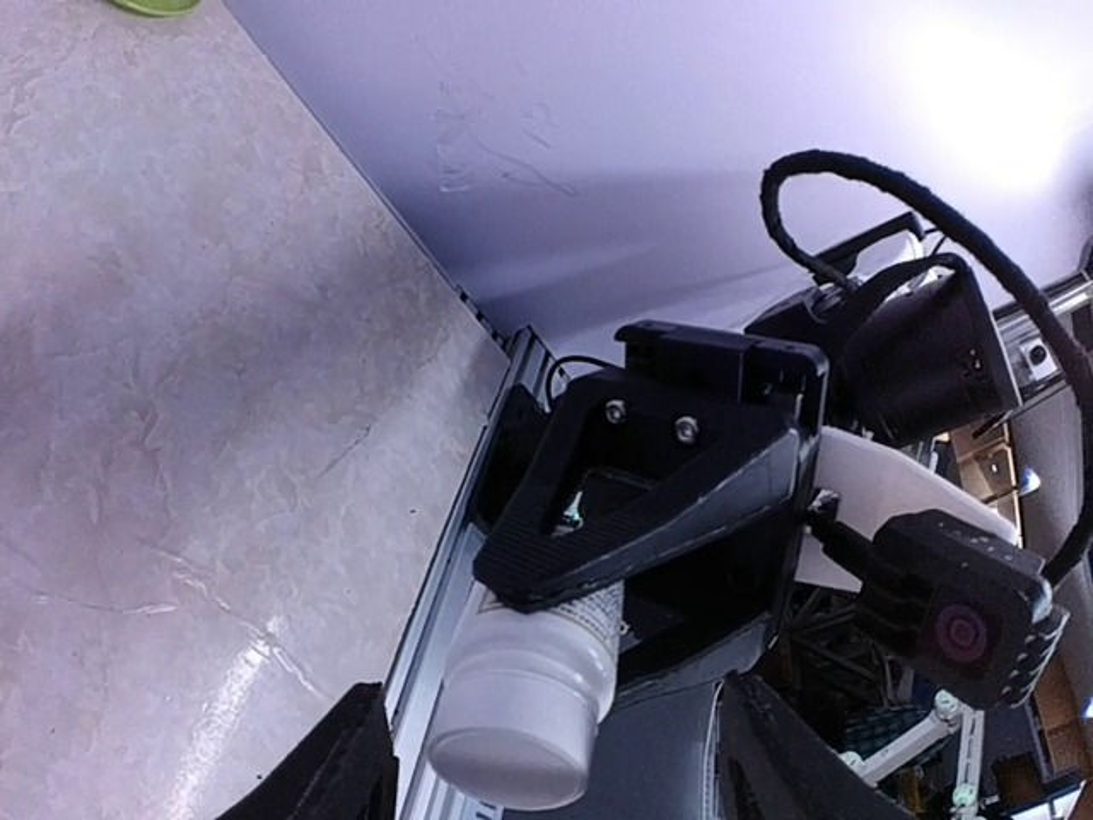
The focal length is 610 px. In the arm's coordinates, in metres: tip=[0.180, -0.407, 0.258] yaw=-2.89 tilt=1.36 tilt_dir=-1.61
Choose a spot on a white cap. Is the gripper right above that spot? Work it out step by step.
White cap: at (514, 730)
Where the gripper would land: (556, 709)
Offset right in the picture ≈ -0.010 m
Offset up in the picture ≈ -0.006 m
Picture right, in the arm's axes = (cos(yaw), sin(yaw)) = (cos(-2.89), sin(-2.89)) = (-0.969, -0.249)
Picture up, in the arm's axes = (-sin(yaw), cos(yaw)) = (0.249, -0.969)
Move = offset right × picture right + offset up × picture up = -0.010 × (-0.969, -0.249) + (-0.006) × (0.249, -0.969) = (0.008, 0.008) m
New position = tip + move = (0.180, -0.407) + (0.008, 0.008) = (0.188, -0.399) m
Length of the move = √(0.008² + 0.008²) = 0.011 m
Lined up (within 0.02 m)? 0.011 < 0.02, so yes
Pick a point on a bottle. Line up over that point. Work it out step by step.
Bottle: at (530, 679)
Where the gripper would land: (556, 709)
Offset right in the picture ≈ -0.006 m
Offset up in the picture ≈ 0.005 m
Picture right, in the arm's axes = (cos(yaw), sin(yaw)) = (cos(-2.89), sin(-2.89)) = (-0.969, -0.249)
Picture up, in the arm's axes = (-sin(yaw), cos(yaw)) = (0.249, -0.969)
Move = offset right × picture right + offset up × picture up = -0.006 × (-0.969, -0.249) + 0.005 × (0.249, -0.969) = (0.007, -0.003) m
New position = tip + move = (0.180, -0.407) + (0.007, -0.003) = (0.187, -0.410) m
Length of the move = √(0.007² + (-0.003)²) = 0.008 m
Lined up to begin with (within 0.02 m)? 0.008 < 0.02, so yes
